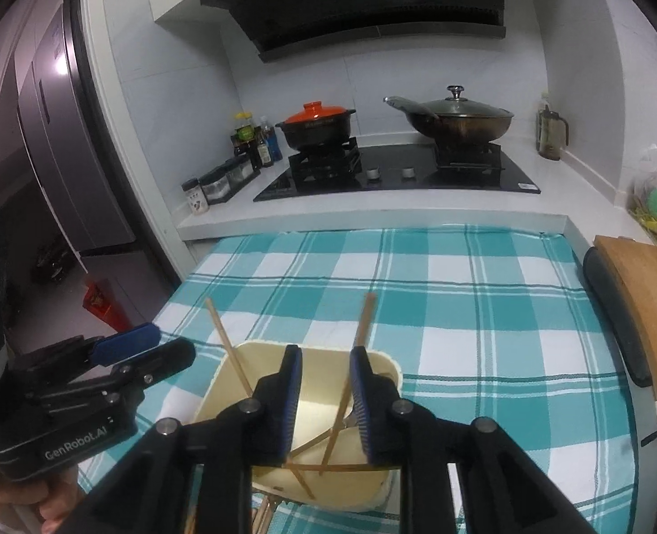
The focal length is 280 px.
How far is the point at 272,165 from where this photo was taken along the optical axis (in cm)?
103.7

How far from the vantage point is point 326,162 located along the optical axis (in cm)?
76.9

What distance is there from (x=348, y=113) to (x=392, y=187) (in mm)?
298

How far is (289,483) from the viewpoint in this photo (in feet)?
0.74

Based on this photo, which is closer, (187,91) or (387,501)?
(387,501)

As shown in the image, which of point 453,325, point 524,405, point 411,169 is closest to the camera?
point 524,405

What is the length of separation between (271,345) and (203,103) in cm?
95.7

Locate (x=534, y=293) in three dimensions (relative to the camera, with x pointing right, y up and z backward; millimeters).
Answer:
(331, -38, -350)

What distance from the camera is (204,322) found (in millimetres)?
466

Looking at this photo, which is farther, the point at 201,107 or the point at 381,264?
the point at 201,107

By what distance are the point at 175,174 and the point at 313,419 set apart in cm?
78.7

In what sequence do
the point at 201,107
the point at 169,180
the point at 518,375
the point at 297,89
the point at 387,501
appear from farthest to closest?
1. the point at 297,89
2. the point at 201,107
3. the point at 169,180
4. the point at 518,375
5. the point at 387,501

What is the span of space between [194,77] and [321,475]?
44.55 inches

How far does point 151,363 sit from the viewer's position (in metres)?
0.12

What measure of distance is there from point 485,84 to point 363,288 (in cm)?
90.4

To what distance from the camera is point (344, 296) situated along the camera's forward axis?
445mm

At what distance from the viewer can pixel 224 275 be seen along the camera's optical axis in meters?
0.57

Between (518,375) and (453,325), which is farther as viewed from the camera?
(453,325)

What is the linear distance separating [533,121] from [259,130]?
1075 mm

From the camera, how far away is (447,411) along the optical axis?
0.26 meters

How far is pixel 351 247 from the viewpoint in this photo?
54.9cm

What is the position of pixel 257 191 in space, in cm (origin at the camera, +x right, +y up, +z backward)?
(-21.9, 23.6, -81.4)

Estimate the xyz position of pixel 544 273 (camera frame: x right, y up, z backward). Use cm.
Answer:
(38.2, -0.6, -37.7)
